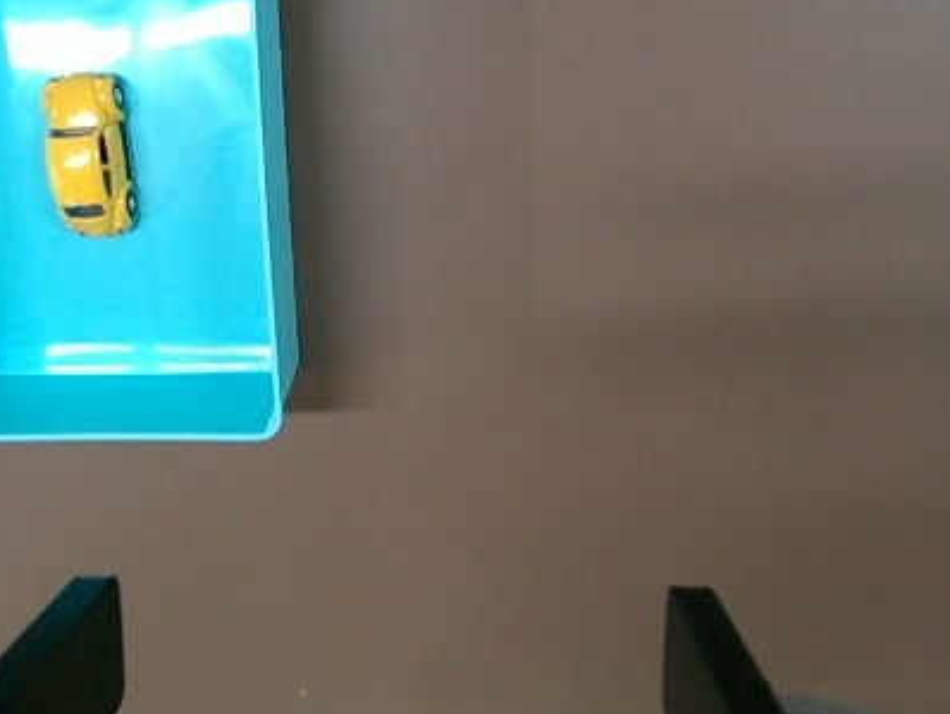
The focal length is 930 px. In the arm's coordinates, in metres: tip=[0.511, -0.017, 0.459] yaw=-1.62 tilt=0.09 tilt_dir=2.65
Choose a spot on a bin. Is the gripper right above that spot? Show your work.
Bin: pixel (268, 163)
Where the gripper would land: (465, 265)
Error right in the picture ≈ -0.111 m
Error up in the picture ≈ 0.073 m
Picture right, in the arm's axes = (cos(yaw), sin(yaw)) = (cos(-1.62), sin(-1.62)) = (-0.049, -0.999)
Picture up, in the arm's axes = (-sin(yaw), cos(yaw)) = (0.999, -0.049)
Move = error right × picture right + error up × picture up = -0.111 × (-0.049, -0.999) + 0.073 × (0.999, -0.049) = (0.078, 0.107) m
Target = tip + move = (0.511, -0.017) + (0.078, 0.107) = (0.589, 0.090) m
Distance to move = √(0.078² + 0.107²) = 0.132 m
Lined up (within 0.02 m)? 0.132 ≥ 0.02, so no
